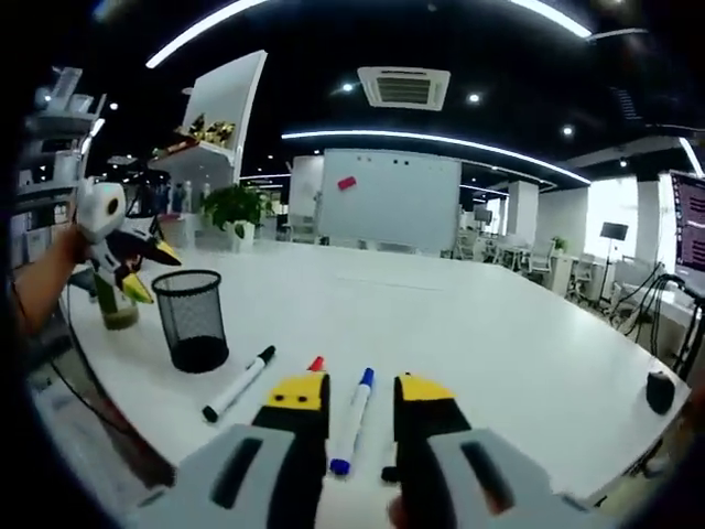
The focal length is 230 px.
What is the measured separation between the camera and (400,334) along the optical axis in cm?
33.9

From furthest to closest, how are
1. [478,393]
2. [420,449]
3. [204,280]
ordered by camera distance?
[204,280]
[478,393]
[420,449]

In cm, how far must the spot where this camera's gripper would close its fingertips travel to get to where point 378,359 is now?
15.5

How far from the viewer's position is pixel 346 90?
2.698 m

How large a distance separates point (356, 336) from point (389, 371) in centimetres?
9.2

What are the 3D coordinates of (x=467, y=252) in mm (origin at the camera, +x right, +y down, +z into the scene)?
(2290, -250, 4837)

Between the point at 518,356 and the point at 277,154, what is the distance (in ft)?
20.130

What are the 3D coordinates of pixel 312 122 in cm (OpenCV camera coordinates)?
(-98.8, -264.1, 368.1)

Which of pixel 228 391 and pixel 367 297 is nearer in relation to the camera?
pixel 228 391

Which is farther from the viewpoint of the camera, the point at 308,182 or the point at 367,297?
the point at 308,182

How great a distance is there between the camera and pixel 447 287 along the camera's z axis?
0.623 m

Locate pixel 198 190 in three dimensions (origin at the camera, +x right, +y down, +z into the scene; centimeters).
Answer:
(-101.7, -45.3, 109.8)

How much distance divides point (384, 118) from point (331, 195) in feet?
9.645

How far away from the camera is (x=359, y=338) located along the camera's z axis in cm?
31.9

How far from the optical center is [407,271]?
78.7cm

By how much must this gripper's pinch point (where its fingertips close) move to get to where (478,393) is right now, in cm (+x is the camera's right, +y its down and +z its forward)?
(11.2, 8.5, 7.3)

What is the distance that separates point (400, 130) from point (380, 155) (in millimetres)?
3072

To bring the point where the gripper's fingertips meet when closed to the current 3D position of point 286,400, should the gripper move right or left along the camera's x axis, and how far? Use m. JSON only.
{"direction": "left", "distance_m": 0.040}

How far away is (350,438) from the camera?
0.137 metres

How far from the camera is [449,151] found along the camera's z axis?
448.1cm

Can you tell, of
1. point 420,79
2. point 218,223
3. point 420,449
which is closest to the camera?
point 420,449

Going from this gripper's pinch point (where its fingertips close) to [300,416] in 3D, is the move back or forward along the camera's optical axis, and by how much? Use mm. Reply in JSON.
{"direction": "back", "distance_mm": 65}

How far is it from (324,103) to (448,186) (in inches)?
115.96

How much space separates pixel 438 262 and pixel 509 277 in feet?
1.091

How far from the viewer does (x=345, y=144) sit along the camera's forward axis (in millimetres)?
4731

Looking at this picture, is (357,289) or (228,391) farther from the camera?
(357,289)

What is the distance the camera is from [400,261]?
0.967m
